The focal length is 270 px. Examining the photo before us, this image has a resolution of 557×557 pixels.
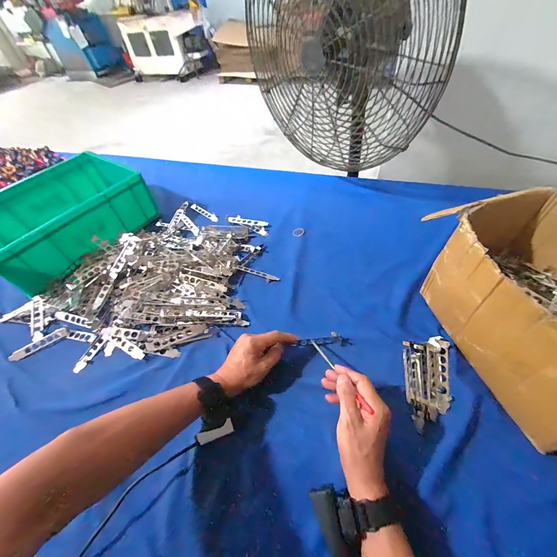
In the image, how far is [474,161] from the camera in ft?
3.547

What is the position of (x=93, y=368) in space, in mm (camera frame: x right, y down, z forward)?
(-363, 178, 526)

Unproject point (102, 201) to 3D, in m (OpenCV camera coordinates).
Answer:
(-0.465, -0.205, 0.707)

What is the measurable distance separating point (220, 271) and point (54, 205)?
28.07 inches

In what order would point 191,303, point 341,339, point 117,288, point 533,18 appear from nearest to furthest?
1. point 341,339
2. point 191,303
3. point 117,288
4. point 533,18

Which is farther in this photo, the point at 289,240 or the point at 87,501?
the point at 289,240

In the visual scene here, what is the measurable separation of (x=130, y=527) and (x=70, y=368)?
31.8 cm

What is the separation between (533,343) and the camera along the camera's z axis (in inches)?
12.71

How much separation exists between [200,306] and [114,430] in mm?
282

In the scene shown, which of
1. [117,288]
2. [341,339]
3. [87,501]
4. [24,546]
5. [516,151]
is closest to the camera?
[24,546]

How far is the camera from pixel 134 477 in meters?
0.369

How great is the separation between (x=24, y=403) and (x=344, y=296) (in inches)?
25.66

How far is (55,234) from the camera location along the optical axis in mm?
645

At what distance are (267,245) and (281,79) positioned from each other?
0.451 metres

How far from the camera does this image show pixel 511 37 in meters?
0.835

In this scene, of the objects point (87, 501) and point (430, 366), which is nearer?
point (87, 501)

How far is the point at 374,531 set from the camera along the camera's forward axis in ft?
0.955

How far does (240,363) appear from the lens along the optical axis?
428 millimetres

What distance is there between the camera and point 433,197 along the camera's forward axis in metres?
0.721

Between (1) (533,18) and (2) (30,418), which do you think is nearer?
(2) (30,418)

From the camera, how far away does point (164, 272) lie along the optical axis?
0.627 m

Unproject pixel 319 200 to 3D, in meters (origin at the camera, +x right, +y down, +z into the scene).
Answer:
(0.126, -0.242, 0.829)

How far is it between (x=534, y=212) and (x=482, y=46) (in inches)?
32.79
